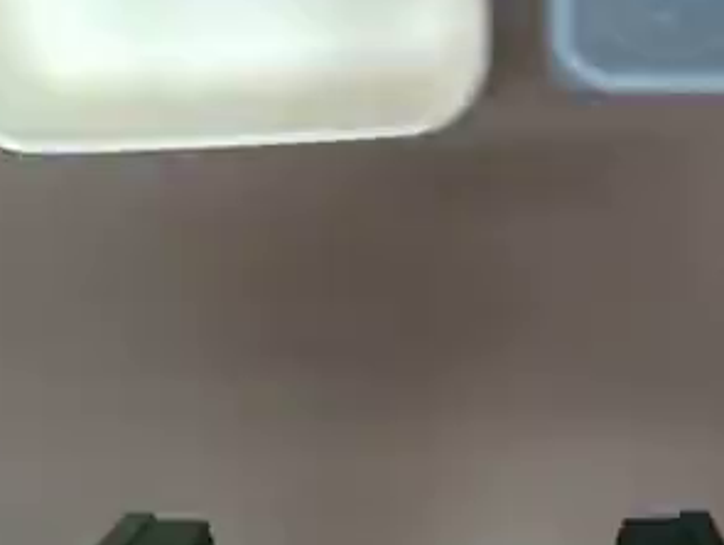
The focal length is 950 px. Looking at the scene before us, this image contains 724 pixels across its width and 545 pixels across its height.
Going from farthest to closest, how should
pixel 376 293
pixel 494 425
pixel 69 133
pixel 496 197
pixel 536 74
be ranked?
1. pixel 494 425
2. pixel 376 293
3. pixel 496 197
4. pixel 536 74
5. pixel 69 133

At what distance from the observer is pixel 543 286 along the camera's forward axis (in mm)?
481

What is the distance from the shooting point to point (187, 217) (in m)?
0.48

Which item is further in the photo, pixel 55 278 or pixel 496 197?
pixel 55 278

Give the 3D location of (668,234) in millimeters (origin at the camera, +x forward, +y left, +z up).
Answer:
(460, -153, 19)

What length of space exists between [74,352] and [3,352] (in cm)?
3.7

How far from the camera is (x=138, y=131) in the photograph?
36.3cm

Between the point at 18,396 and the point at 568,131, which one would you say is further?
the point at 18,396

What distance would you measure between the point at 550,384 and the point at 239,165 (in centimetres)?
20.1

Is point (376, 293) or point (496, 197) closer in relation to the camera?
point (496, 197)

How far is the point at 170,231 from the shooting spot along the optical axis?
484mm

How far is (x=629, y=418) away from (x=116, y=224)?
0.951ft

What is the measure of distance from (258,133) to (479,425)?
24.6 centimetres

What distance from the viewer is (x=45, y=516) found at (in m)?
0.59

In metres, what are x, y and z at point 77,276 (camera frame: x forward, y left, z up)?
(0.501, 0.142, -0.001)

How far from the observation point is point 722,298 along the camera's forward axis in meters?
0.47

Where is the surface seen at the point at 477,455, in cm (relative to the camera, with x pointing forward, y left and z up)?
(53.9, -6.6, -10.3)

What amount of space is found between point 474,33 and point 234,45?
0.375 ft

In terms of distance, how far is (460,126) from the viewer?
1.451ft

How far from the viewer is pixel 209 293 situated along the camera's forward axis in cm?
50.0

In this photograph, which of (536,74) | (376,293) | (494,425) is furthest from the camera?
(494,425)

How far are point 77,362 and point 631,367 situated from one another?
0.30m

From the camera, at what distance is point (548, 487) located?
21.51 inches
